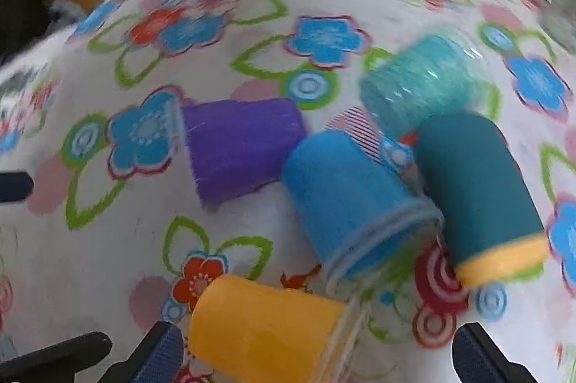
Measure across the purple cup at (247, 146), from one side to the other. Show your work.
Real size ≈ 5.5 cm
Edge pixels: (237, 100), (257, 188)
Size in pixels = √((257 - 237)² + (188 - 100)²) = 90 px
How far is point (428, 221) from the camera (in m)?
0.18
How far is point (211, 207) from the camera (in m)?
0.24
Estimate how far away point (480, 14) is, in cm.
32.3
